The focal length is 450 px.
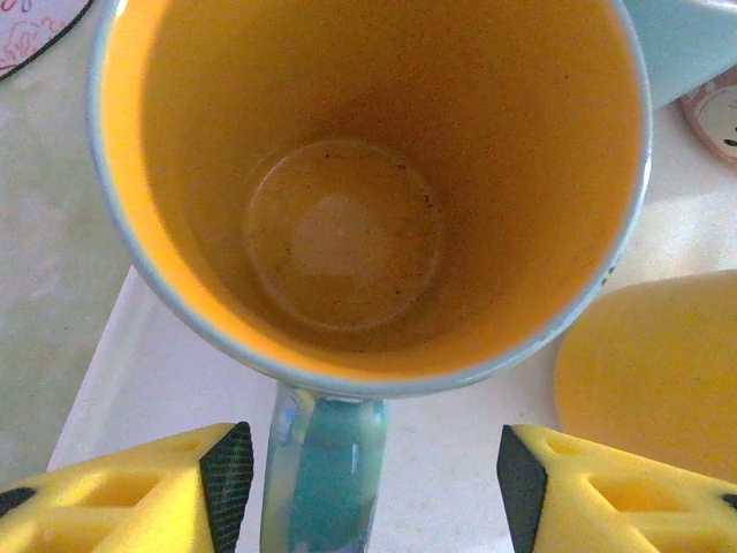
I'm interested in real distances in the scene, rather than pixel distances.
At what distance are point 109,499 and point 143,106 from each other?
0.201ft

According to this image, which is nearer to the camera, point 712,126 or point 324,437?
point 324,437

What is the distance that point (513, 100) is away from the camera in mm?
100

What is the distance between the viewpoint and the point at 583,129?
8.2 cm

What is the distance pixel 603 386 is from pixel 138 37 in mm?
148

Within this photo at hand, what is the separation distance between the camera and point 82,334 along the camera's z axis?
168 mm

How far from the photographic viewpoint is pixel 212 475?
74 millimetres

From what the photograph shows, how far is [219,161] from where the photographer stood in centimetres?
11.7

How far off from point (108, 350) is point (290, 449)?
11.7cm

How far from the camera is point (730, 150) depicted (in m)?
0.185

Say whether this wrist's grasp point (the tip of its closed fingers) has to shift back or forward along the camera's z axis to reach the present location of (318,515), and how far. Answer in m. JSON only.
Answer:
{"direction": "back", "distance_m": 0.024}

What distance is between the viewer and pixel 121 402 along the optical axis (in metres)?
0.163

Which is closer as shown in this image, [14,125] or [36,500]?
[36,500]

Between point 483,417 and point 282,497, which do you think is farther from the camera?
point 483,417

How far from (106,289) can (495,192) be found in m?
0.145

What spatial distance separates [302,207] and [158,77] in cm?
9.7

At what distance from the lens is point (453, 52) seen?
0.343 feet

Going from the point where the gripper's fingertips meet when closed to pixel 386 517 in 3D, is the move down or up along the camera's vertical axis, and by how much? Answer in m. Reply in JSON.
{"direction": "down", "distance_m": 0.061}

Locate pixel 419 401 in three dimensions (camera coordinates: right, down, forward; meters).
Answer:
(0.020, 0.049, 0.175)

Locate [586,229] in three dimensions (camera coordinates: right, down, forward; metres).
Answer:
(0.037, -0.008, 0.076)

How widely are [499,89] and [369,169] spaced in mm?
78

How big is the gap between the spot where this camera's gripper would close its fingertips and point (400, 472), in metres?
0.089

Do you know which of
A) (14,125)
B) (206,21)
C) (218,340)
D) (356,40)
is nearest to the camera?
(218,340)

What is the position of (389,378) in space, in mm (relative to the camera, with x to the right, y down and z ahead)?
(3, 14, 62)

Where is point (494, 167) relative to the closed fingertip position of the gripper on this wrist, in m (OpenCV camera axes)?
(0.032, -0.058, 0.024)

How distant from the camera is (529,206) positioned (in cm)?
10.2

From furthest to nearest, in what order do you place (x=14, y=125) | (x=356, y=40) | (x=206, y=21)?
(x=14, y=125), (x=356, y=40), (x=206, y=21)
